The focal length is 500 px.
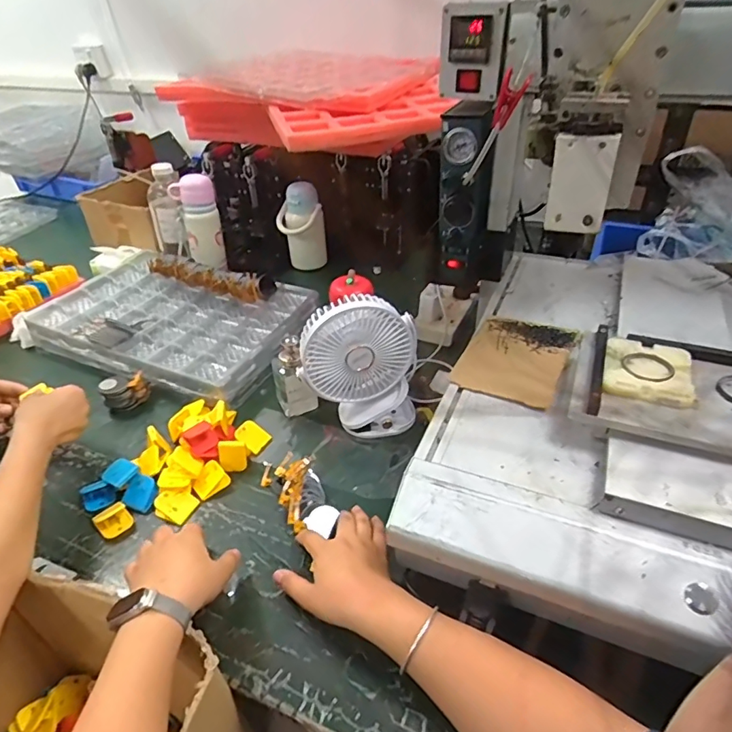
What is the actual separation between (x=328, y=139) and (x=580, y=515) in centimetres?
63.5

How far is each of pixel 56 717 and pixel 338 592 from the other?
375 millimetres

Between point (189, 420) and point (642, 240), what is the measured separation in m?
0.80

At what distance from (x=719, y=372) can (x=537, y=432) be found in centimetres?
18.3

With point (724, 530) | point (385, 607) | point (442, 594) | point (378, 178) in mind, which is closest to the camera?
point (724, 530)

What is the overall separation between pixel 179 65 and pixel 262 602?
1.56 meters

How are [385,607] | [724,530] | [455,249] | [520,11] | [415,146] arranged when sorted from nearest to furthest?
[724,530], [385,607], [520,11], [455,249], [415,146]

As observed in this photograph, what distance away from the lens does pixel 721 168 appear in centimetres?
83.3

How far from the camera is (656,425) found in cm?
44.7

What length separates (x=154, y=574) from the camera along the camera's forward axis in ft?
1.46

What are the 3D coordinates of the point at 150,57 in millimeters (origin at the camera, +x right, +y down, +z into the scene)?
(-657, -939, 1526)

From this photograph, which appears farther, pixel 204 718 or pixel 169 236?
pixel 169 236

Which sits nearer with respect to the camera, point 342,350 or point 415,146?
point 342,350

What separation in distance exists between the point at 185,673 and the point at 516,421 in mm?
393

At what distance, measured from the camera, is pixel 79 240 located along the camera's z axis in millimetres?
1423

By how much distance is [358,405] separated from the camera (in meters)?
0.72

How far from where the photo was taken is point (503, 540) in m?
0.42

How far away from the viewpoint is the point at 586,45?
1.578 ft

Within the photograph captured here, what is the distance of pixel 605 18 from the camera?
1.457ft

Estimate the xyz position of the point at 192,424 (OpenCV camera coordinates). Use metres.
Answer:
(-0.239, 0.080, 0.690)

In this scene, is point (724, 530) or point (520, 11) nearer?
point (724, 530)

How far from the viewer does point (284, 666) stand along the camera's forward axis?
46.9 cm

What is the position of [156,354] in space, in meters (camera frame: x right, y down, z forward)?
(-0.344, -0.018, 0.825)
